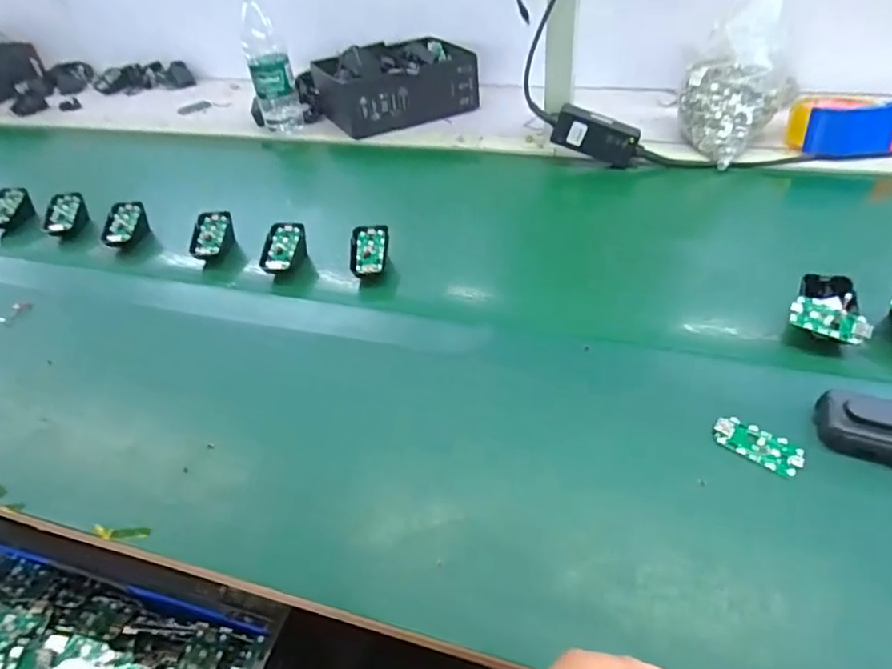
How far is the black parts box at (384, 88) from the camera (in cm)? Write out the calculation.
Opposite edges: (319, 102), (478, 63)
Real size ≈ 28.6 cm
Size in the image = √((478 − 319)² + (102 − 63)²) = 164 px
Focal length ≈ 590 px
Depth = focal length × real size / size in the image = 590 × 28.6 / 164 = 102.9 cm
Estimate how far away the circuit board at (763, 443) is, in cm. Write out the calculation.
Opposite edges: (715, 422), (803, 467)
Real size ≈ 7.7 cm
Size in the image = √((803 − 715)² + (467 − 422)²) = 99 px
Depth = focal length × real size / size in the image = 590 × 7.7 / 99 = 45.9 cm
